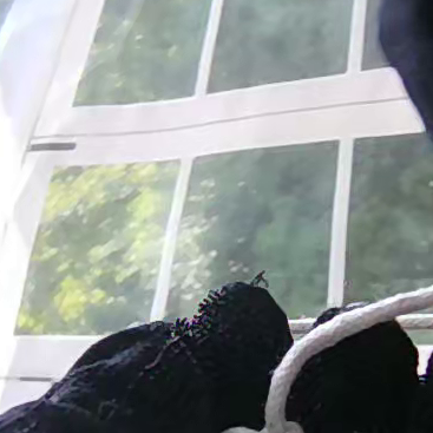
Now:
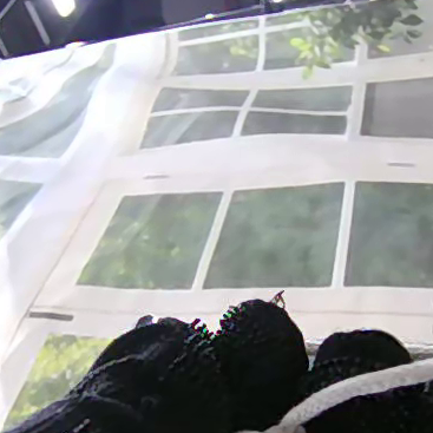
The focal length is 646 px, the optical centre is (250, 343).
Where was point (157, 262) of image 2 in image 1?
[155, 67]
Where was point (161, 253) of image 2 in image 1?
[157, 54]
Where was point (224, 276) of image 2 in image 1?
[229, 75]
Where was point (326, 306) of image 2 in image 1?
[344, 97]
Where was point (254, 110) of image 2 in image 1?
out of view
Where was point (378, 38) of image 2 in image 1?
out of view
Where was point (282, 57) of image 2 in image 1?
out of view
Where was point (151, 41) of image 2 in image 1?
out of view
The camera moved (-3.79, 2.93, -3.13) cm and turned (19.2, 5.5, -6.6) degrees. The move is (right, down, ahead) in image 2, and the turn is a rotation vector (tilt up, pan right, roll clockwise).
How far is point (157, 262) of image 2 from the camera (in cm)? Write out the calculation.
Same point in image 1: (155, 67)
Lens distortion: small
Corrected for the turn = (155, 67) rotated by (-19.2, -5.5, 6.6) degrees = (119, 284)
Parallax in x = 119 − 157 = -38 px
Pixels from centre = 119 − 250 = -131 px
Depth = (focal length × move right − pixels from centre × move ahead) / parallax = (646 × (-3.79) − (-131) × (-3.13)) / (-38) = (-2448.34 − 410.03) / (-38) = -2858.37 / (-38) = 75.2 cm
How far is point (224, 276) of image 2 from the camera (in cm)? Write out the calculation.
Same point in image 1: (229, 75)
Lens distortion: small
Corrected for the turn = (229, 75) rotated by (-19.2, -5.5, 6.6) degrees = (187, 300)
Parallax in x = 187 − 224 = -37 px
Pixels from centre = 187 − 250 = -63 px
Depth = (focal length × move right − pixels from centre × move ahead) / parallax = (646 × (-3.79) − (-63) × (-3.13)) / (-37) = (-2448.34 − 197.19) / (-37) = -2645.53 / (-37) = 71.5 cm
